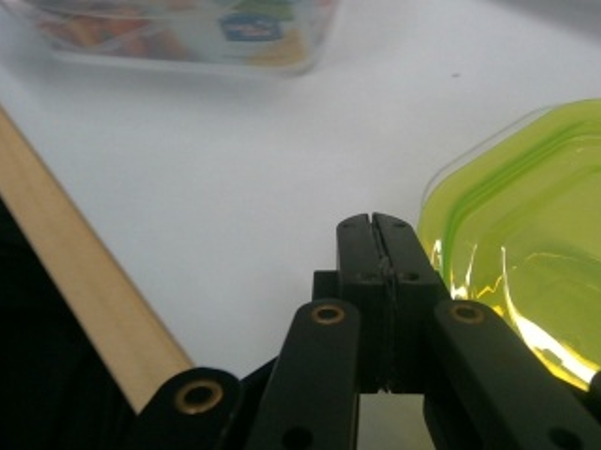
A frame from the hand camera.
Distance of pixel (263, 263) from the lens? In mm, please. Just the number. -> 175
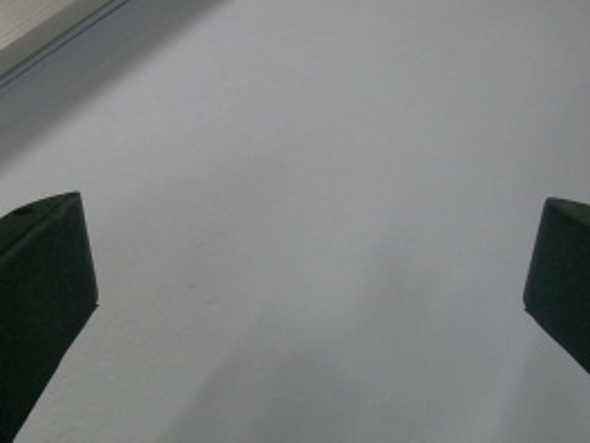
Distance of pixel (195, 276) from the lens? In mm, please. Just the number. -> 157
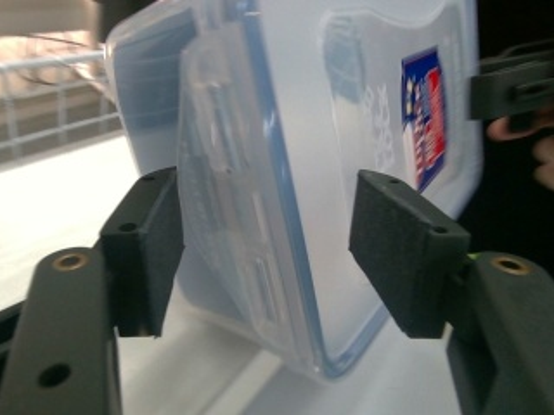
Distance of pixel (309, 147) from the lens? In mm, please. Just the number. -> 124
